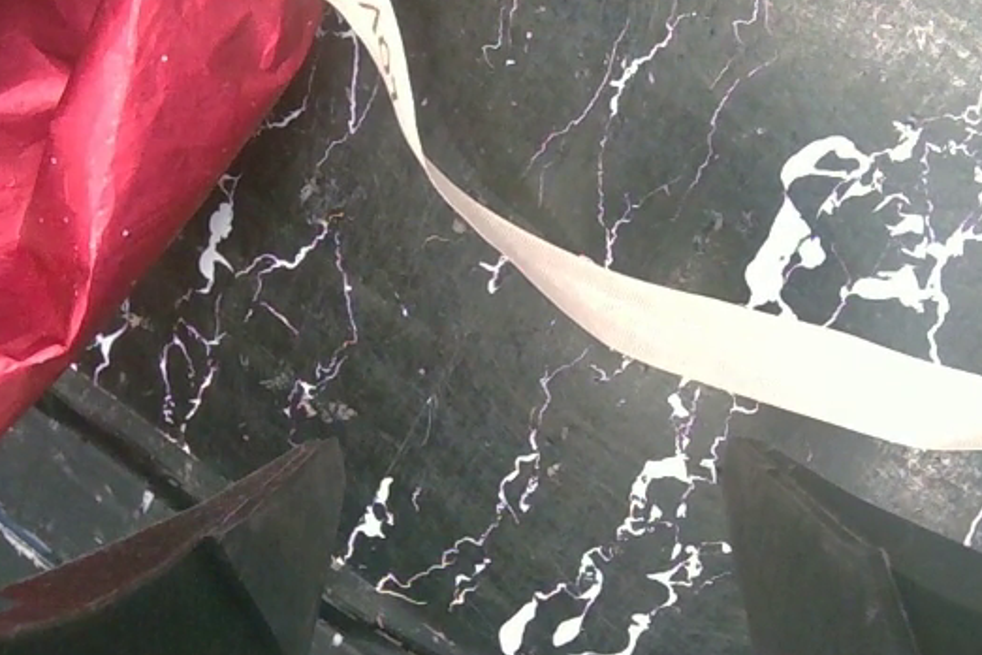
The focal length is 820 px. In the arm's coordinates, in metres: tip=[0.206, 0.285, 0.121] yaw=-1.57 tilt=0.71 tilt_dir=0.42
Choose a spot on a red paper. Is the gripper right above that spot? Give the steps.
Red paper: at (21, 59)
Spot straight below the gripper: (624, 329)
Gap right in the picture ~ -0.144 m
Gap up in the picture ~ 0.075 m
Picture right, in the arm's axes = (cos(yaw), sin(yaw)) = (cos(-1.57), sin(-1.57)) = (0.001, -1.000)
Picture up, in the arm's axes = (-sin(yaw), cos(yaw)) = (1.000, 0.001)
Move = gap right * picture right + gap up * picture up = -0.144 * (0.001, -1.000) + 0.075 * (1.000, 0.001) = (0.075, 0.144) m
Goal = tip + move = (0.206, 0.285) + (0.075, 0.144) = (0.281, 0.429) m
Length of the move = sqrt(0.075**2 + 0.144**2) = 0.162 m
Lined up (within 0.02 m)? 0.162 >= 0.02, so no
